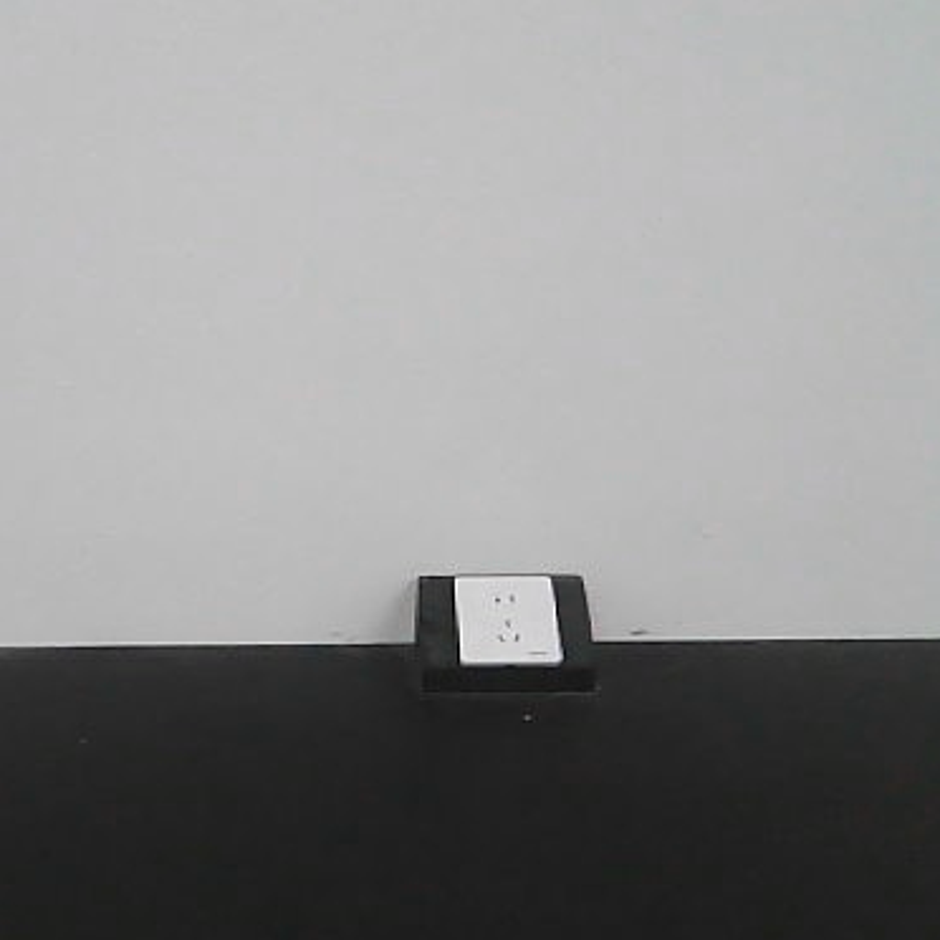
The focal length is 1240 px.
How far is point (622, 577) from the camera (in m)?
1.098
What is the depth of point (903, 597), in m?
1.133
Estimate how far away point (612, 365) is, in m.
1.027
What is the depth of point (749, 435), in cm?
105.3
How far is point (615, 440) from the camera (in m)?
1.046
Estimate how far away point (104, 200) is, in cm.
96.2
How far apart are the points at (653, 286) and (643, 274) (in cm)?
1.5
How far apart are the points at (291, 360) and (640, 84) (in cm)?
33.9
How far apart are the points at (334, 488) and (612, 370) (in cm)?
25.2
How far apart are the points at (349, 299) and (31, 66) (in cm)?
29.2
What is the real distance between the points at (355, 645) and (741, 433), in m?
0.381
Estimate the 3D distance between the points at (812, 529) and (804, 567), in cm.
3.7
